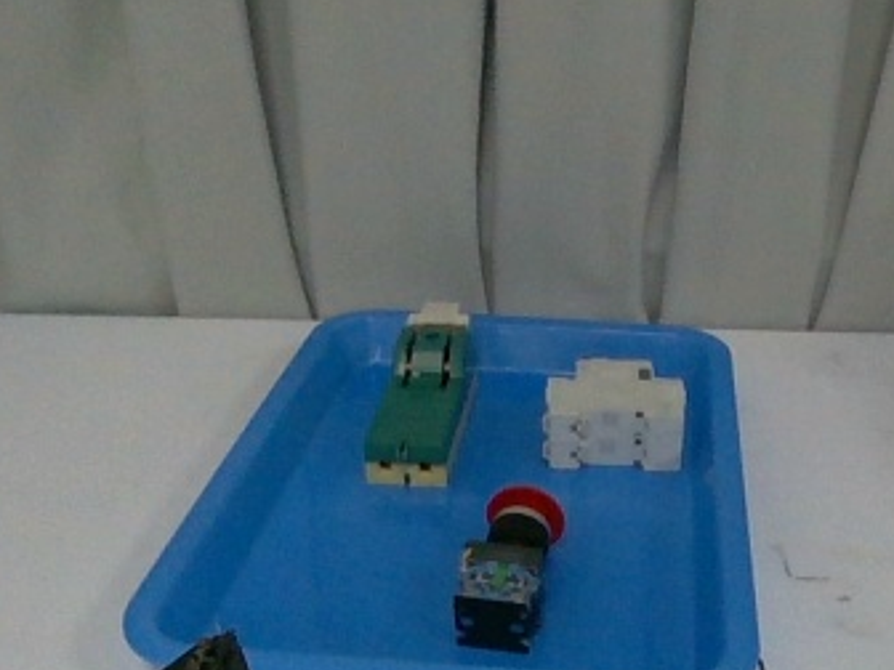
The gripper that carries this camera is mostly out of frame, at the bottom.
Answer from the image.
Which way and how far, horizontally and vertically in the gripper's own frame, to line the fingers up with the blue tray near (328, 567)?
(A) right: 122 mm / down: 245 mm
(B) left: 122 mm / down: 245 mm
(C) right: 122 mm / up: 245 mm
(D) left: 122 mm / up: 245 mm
B
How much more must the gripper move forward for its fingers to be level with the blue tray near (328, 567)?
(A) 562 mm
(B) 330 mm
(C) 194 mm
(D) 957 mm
B
